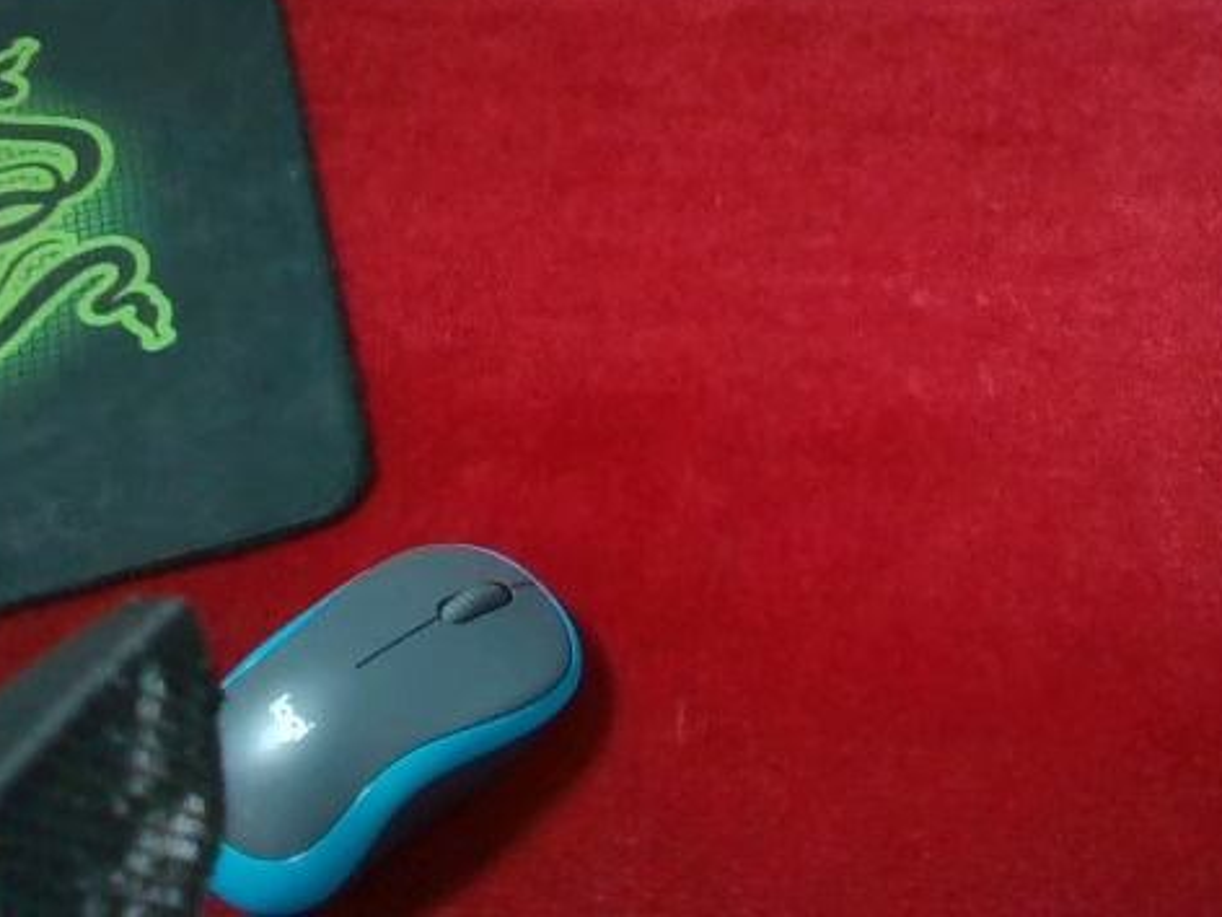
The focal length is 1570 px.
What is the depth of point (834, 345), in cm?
45.0
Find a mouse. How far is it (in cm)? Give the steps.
Location: (433, 664)
Endpoints: (290, 621), (435, 810)
Apparent span = sqrt((435 - 290)^2 + (810 - 621)^2) = 238 px
True span ≈ 5.4 cm
Depth = focal length * true span / apparent span = 1570 * 5.4 / 238 = 35.6 cm
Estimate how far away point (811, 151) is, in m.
0.499
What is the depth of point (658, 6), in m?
0.545
